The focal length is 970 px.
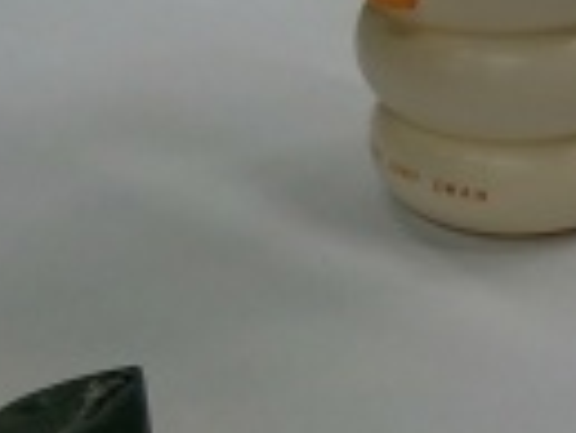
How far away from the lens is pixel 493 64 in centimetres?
26.8

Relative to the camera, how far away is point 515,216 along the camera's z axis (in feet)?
0.938

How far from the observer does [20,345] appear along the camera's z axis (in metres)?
0.297

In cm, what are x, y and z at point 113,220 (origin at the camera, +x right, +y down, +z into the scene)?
(-5.6, 0.3, 35.1)

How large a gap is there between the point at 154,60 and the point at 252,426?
265mm

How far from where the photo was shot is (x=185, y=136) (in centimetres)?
40.1

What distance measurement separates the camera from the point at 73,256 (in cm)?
33.6

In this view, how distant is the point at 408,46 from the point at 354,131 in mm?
105

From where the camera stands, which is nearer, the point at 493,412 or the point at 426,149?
the point at 493,412

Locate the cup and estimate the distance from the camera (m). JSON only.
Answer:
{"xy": [520, 33], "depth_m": 0.263}

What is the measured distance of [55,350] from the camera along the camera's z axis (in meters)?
0.291

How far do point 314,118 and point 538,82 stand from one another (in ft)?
0.473

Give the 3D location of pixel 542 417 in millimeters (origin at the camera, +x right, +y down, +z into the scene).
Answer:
(62, 49, 229)

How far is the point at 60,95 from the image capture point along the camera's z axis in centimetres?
45.4

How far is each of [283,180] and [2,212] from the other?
0.097 metres

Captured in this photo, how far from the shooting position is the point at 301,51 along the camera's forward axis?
0.461 m
